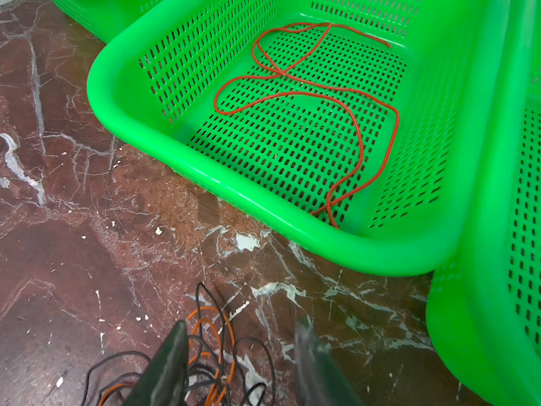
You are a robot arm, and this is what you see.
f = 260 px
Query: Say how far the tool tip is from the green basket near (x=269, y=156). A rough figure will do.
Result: I'd put it at 19cm.
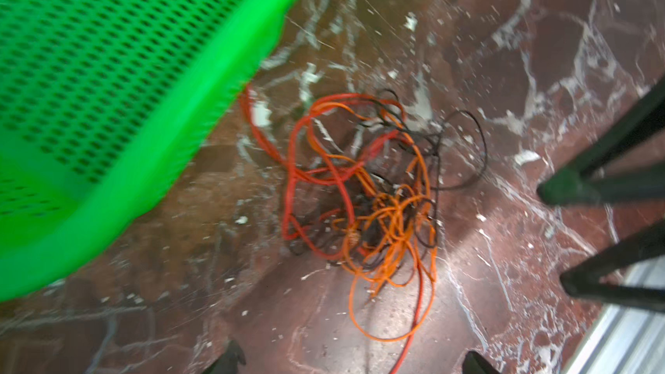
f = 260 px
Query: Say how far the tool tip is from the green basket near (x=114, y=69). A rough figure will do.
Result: I'd put it at 24cm.
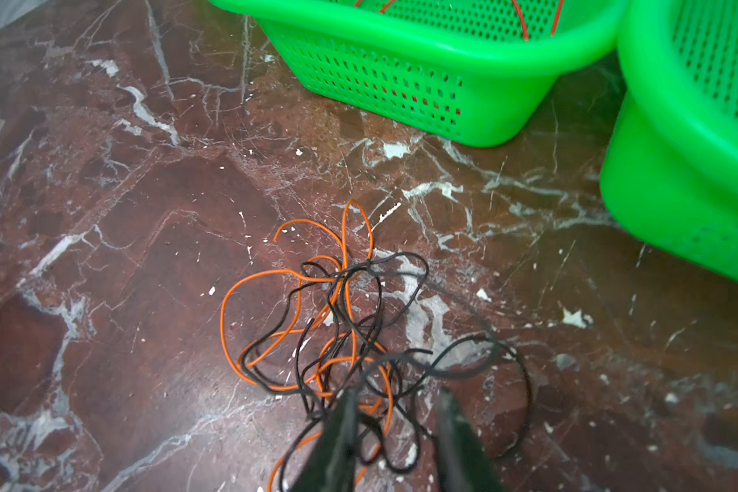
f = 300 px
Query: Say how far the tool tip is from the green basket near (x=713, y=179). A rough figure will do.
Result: I'd put it at 12cm.
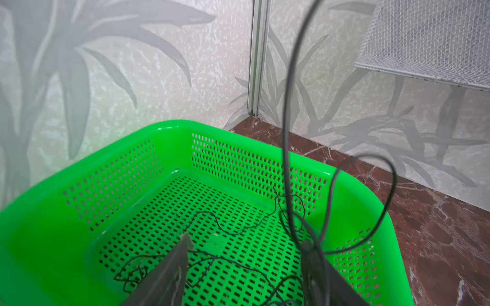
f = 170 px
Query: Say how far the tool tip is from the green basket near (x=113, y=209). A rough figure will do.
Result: I'd put it at 26cm.
